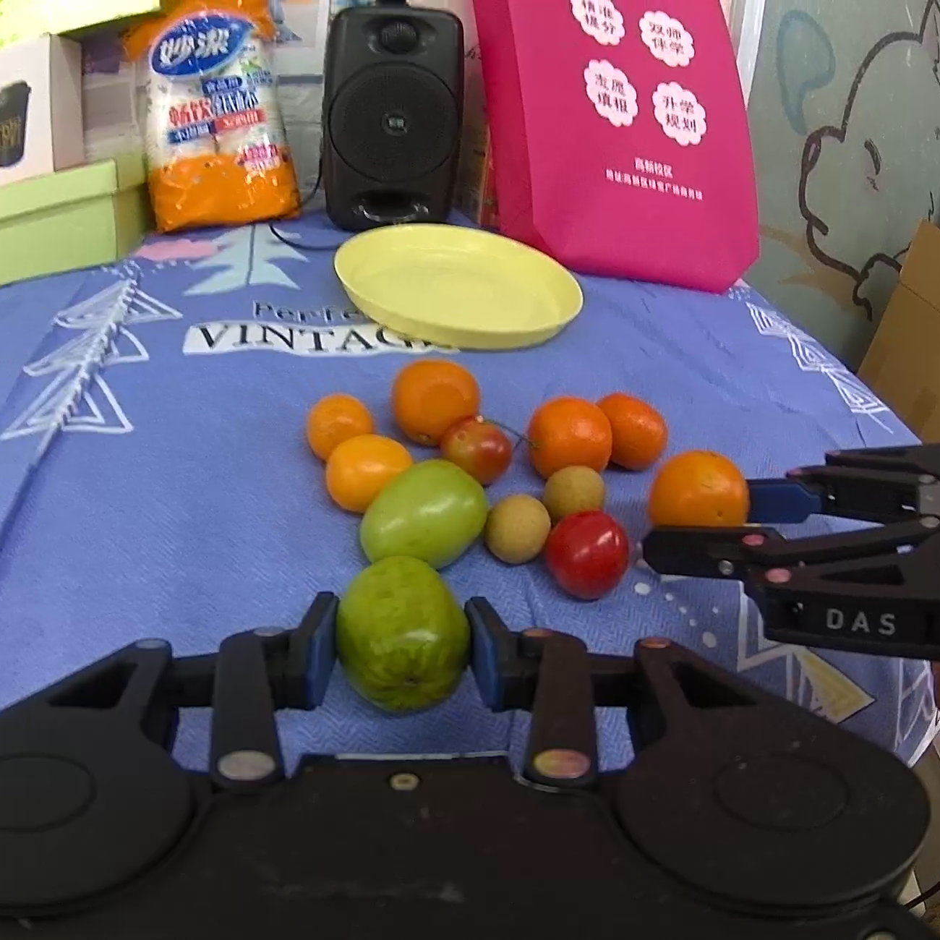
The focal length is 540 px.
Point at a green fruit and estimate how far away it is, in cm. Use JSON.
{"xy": [403, 631], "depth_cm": 12.8}
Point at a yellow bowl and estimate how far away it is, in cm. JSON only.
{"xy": [447, 285], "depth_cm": 39.5}
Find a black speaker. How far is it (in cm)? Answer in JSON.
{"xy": [391, 109], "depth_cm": 40.3}
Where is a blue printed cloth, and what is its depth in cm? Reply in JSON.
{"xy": [22, 549], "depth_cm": 18.1}
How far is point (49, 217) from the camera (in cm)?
35.5
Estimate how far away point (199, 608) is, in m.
0.18
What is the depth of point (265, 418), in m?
0.26
